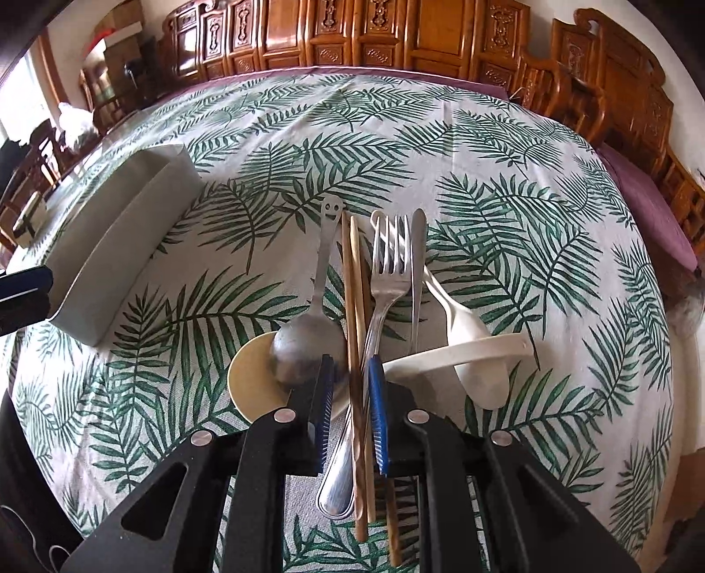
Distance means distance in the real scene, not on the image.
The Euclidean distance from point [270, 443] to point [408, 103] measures 43 cm.
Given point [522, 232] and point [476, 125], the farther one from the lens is point [476, 125].
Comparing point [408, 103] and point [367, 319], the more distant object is point [408, 103].
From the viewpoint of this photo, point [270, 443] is 7 cm away.
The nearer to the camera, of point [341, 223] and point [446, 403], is point [446, 403].
